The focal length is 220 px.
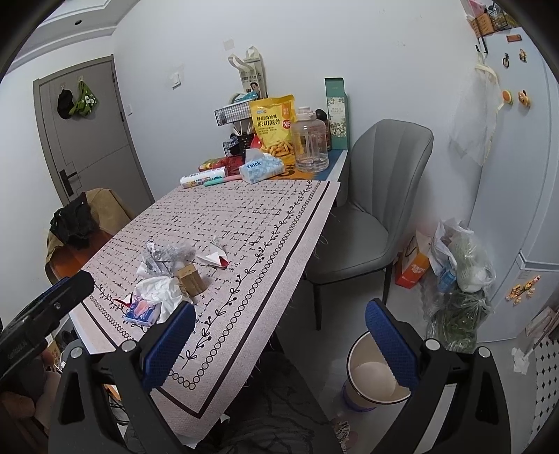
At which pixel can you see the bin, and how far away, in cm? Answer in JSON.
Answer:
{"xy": [379, 375], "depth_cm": 60.4}

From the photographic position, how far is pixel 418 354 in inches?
2.39

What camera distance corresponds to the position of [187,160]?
1.463 metres

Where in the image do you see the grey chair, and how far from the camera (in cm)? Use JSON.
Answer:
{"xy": [377, 196], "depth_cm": 90.3}

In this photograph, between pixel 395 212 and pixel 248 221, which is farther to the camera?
pixel 395 212

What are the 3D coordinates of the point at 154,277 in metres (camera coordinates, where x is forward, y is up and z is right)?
(0.333, -0.067, -0.223)

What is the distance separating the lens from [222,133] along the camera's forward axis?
1215 millimetres

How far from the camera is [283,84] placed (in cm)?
88.9

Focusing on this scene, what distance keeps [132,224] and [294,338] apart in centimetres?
89.8

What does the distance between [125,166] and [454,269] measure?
2.551 meters

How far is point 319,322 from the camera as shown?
38.37 inches

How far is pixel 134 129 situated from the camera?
145.5 centimetres

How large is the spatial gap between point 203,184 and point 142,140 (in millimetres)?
1385

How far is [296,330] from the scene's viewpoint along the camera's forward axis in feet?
3.402

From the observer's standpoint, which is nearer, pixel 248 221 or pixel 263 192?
pixel 248 221

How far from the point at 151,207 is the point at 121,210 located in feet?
0.755

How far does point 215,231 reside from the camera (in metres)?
0.505

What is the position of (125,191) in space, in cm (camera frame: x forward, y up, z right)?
(163.6, 46.6, -148.4)

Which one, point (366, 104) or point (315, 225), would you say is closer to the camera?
point (315, 225)
